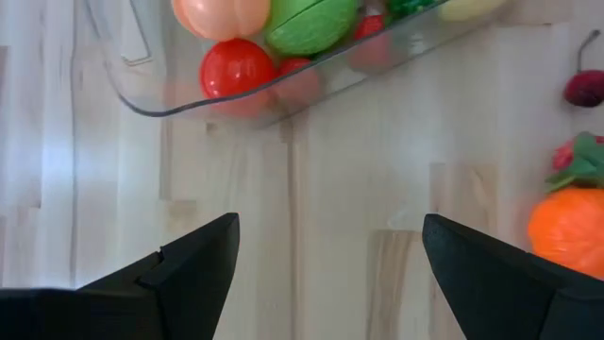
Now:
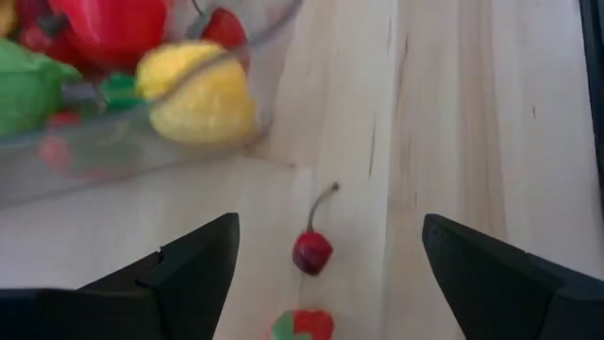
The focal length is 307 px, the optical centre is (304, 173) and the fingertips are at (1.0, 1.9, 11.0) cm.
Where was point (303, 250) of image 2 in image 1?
[585, 86]
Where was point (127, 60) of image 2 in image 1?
out of view
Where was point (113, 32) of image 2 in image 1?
out of view
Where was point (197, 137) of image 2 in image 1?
[470, 10]
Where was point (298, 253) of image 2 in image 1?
[579, 90]
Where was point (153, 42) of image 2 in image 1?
out of view
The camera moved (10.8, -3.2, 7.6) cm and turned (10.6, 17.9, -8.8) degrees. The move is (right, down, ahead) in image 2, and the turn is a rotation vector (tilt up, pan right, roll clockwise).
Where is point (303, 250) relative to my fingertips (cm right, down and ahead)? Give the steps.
In image 1: (585, 86)
Lens distortion: small
Corrected for the turn = (585, 86) rotated by (-10.6, -17.9, 8.8) degrees = (445, 184)
Parallax in x = 445 - 303 = 142 px
Pixels from centre = 445 - 304 = 141 px
Depth = (focal length * move right - pixels from centre * move ahead) / parallax = (307 * 10.8 - 141 * 7.6) / 142 = (3315.6 - 1071.6) / 142 = 2244 / 142 = 15.8 cm
Right of the camera = (x - centre x) * depth / focal length = (303 - 304) * 15.8 / 307 = -0.1 cm
Down from the camera = (y - centre y) * depth / focal length = (250 - 173) * 15.8 / 307 = 4.0 cm
Offset = (right, down, depth) - fingertips = (-0.1, 4.0, 15.8) - (1.0, 1.9, 11.0) = (-1.1, 2.1, 4.8) cm
Is that point where the fingertips would close? no
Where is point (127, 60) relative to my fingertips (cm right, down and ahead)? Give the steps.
In image 1: out of view, so can't triangulate
Estimated depth ~ 15.3 cm
Right of the camera = (x - centre x) * depth / focal length = (127 - 304) * 15.3 / 307 = -8.8 cm
Down from the camera = (y - centre y) * depth / focal length = (60 - 173) * 15.3 / 307 = -5.6 cm
Offset = (right, down, depth) - fingertips = (-8.8, -5.6, 15.3) - (1.0, 1.9, 11.0) = (-9.8, -7.5, 4.3) cm
Is that point where the fingertips would close? no
